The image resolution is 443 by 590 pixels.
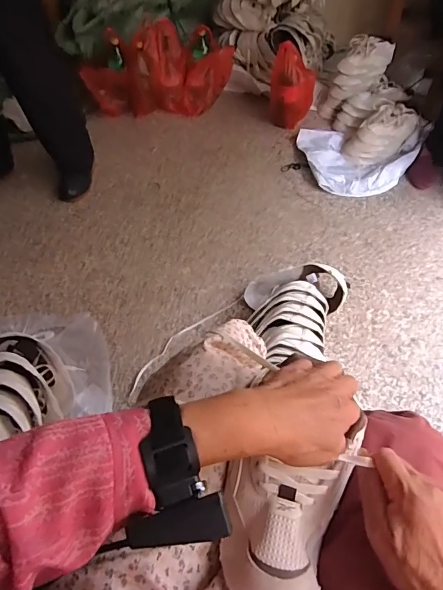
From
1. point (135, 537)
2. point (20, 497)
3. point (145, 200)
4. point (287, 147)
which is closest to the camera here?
point (20, 497)

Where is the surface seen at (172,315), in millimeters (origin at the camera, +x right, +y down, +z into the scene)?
(-122, 52, 1016)

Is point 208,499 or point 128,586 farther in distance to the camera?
point 128,586

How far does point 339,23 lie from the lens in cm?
182.2

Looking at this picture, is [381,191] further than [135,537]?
Yes

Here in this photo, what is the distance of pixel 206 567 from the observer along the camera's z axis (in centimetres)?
37.8

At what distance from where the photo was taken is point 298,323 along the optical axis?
2.825 feet

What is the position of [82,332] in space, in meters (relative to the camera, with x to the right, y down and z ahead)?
(-0.327, 0.088, 0.961)

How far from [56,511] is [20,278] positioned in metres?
0.94

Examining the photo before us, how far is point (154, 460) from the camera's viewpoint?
10.51 inches

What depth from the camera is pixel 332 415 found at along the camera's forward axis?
327mm

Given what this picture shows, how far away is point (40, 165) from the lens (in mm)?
1307

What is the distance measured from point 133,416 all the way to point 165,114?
151.8cm

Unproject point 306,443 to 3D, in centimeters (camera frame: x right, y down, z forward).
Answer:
(6.4, 11.2, 30.8)

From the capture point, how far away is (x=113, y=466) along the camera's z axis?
0.845 ft

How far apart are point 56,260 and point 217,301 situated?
1.490 feet

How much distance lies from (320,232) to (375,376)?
1.549 feet

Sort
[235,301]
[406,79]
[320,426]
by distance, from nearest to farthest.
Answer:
1. [320,426]
2. [235,301]
3. [406,79]

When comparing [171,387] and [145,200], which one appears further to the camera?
[145,200]

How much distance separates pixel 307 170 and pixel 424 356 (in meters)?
0.74

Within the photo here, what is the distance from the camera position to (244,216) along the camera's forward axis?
1247mm

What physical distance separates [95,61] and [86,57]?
0.239ft

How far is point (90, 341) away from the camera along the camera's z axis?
953 mm
